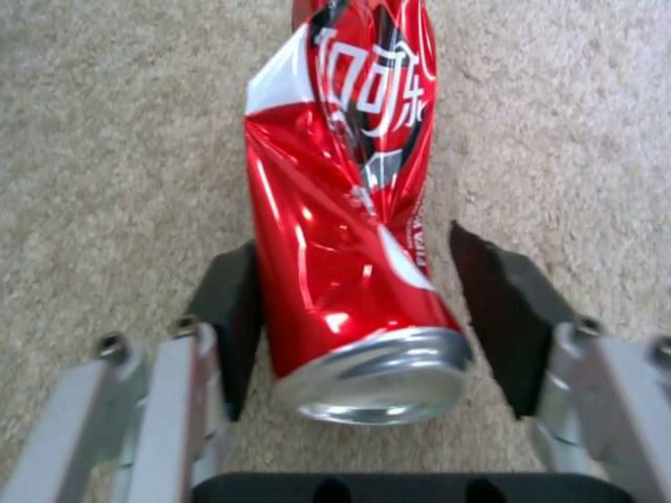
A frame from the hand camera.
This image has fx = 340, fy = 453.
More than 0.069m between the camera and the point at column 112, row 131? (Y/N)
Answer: Y.
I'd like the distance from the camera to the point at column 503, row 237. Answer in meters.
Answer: 0.138m or so.
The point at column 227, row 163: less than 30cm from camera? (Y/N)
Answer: Y.
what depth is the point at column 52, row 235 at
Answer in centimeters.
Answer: Approximately 13.4cm.
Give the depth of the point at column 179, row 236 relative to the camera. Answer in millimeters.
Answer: The camera is 136mm from the point at column 179, row 236.
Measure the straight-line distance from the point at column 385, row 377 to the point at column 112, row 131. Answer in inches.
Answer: Somewhere around 5.7in.
